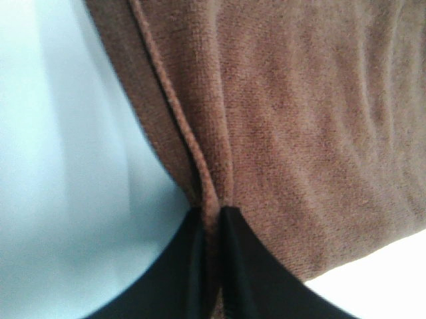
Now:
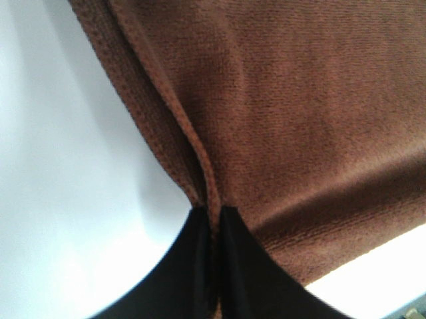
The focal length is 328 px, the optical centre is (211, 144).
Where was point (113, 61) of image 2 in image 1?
moved
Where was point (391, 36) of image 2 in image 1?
out of view
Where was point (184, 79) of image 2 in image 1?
moved
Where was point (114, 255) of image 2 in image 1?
out of view
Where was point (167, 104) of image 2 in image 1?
moved
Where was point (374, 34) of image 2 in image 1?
out of view
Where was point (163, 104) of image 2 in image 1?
moved
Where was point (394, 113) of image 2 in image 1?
out of view
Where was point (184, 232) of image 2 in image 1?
on the gripper
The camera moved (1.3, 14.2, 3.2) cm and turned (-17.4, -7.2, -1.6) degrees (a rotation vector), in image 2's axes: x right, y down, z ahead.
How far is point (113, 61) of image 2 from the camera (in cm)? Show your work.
Same point in image 1: it moved, so can't triangulate
Estimated depth ≈ 11.5 cm
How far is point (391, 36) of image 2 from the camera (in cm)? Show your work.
Same point in image 1: out of view, so can't triangulate
Estimated depth ≈ 17.2 cm
